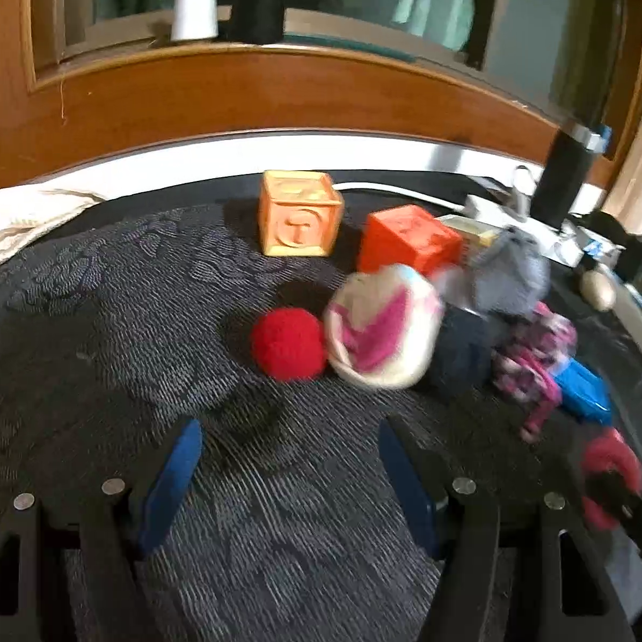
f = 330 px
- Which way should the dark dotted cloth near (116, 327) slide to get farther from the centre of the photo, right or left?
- left
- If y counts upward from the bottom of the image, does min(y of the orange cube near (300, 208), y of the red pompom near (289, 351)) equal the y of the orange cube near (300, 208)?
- no
